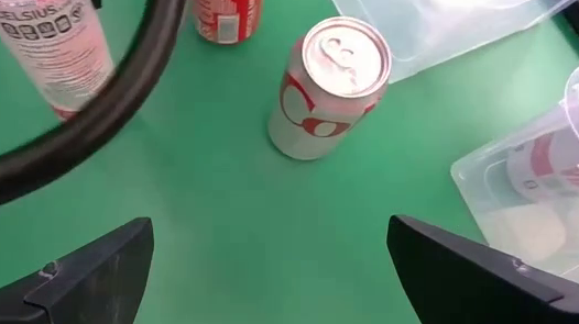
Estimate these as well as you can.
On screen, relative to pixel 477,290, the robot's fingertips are higher.
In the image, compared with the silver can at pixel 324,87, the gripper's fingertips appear lower.
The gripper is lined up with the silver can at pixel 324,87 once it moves 3 centimetres right and 3 centimetres up.
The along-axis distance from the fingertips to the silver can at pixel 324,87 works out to 12 centimetres.
